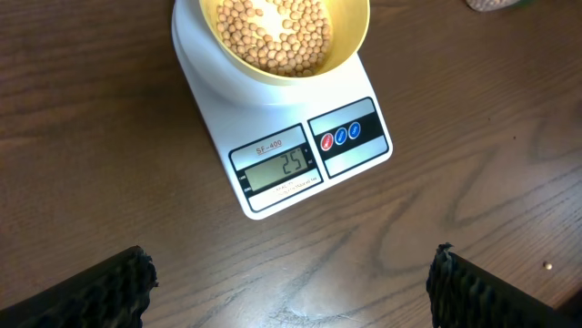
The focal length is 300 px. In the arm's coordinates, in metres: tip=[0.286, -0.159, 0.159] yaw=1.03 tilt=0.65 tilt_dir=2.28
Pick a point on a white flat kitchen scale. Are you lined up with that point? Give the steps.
White flat kitchen scale: pixel (211, 108)
Spot straight below the gripper: (246, 231)
Offset right in the image ≈ -0.035 m
Offset up in the image ≈ 0.098 m
Image right, in the arm's axes = (cos(yaw), sin(yaw)) = (cos(1.03), sin(1.03)) = (0.515, 0.857)
Image up, in the arm's axes = (-sin(yaw), cos(yaw)) = (-0.857, 0.515)
Move = offset right * image right + offset up * image up = -0.035 * (0.515, 0.857) + 0.098 * (-0.857, 0.515) = (-0.102, 0.020) m
Target = tip + move = (0.286, -0.159) + (-0.102, 0.020) = (0.184, -0.139) m
Distance to move = sqrt((-0.102)^2 + 0.020^2) = 0.104 m
Lined up (within 0.02 m)? 0.104 >= 0.02, so no
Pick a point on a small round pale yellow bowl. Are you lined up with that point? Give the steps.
Small round pale yellow bowl: pixel (357, 36)
Spot straight below the gripper: (246, 231)
Offset right in the image ≈ 0.066 m
Offset up in the image ≈ 0.142 m
Image right, in the arm's axes = (cos(yaw), sin(yaw)) = (cos(1.03), sin(1.03)) = (0.515, 0.857)
Image up, in the arm's axes = (-sin(yaw), cos(yaw)) = (-0.857, 0.515)
Move = offset right * image right + offset up * image up = 0.066 * (0.515, 0.857) + 0.142 * (-0.857, 0.515) = (-0.088, 0.130) m
Target = tip + move = (0.286, -0.159) + (-0.088, 0.130) = (0.198, -0.029) m
Distance to move = sqrt((-0.088)^2 + 0.130^2) = 0.157 m
Lined up (within 0.02 m)? 0.157 >= 0.02, so no
